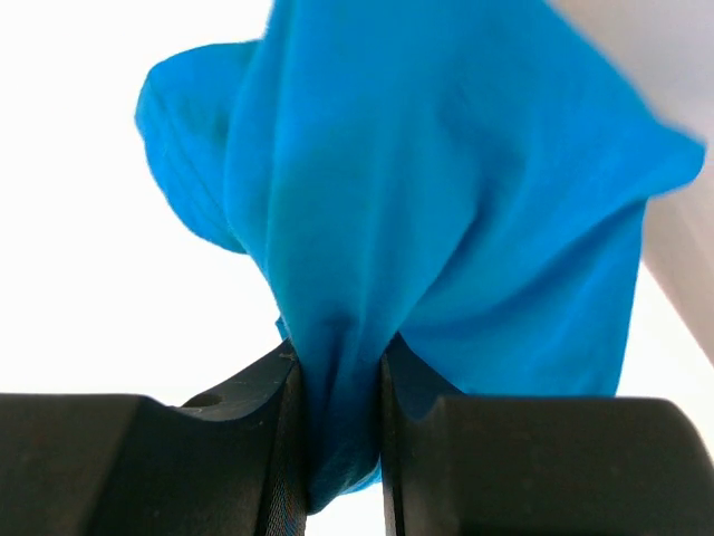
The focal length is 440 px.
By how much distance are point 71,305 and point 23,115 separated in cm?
9.6

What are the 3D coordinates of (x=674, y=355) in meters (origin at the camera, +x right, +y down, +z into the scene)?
(0.199, 0.059, 0.280)

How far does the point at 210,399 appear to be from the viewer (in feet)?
0.255

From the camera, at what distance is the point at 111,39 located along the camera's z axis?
21.3cm

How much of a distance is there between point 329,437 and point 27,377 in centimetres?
20.3

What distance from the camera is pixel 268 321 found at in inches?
9.33

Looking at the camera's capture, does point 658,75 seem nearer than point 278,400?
No

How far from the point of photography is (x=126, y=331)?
8.89 inches

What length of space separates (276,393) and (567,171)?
0.595 ft

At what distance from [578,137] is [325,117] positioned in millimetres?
129

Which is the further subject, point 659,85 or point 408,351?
point 659,85

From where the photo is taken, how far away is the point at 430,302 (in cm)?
17.0

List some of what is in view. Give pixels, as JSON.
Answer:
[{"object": "bright blue cloth t-shirt", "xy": [446, 223]}]

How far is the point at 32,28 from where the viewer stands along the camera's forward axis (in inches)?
8.29

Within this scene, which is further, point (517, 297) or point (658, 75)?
point (658, 75)

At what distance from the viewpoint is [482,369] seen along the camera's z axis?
0.189 m

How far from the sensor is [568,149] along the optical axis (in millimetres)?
206

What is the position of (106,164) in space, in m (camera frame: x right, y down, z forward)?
(-0.131, -0.050, 0.218)
